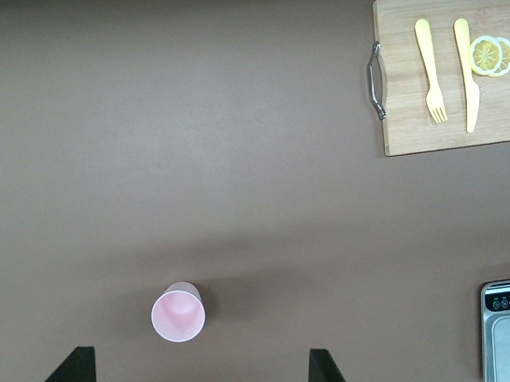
Given the gripper's current pointing direction, how far ahead of the fingertips is the small translucent light-pink plastic cup, in cm?
Answer: Along the tool axis, the small translucent light-pink plastic cup sits beyond the tool tip by 41.1cm.
Looking at the image, is the small translucent light-pink plastic cup situated on the gripper's left or right?
Answer: Horizontally, the small translucent light-pink plastic cup is offset from the gripper to the left.
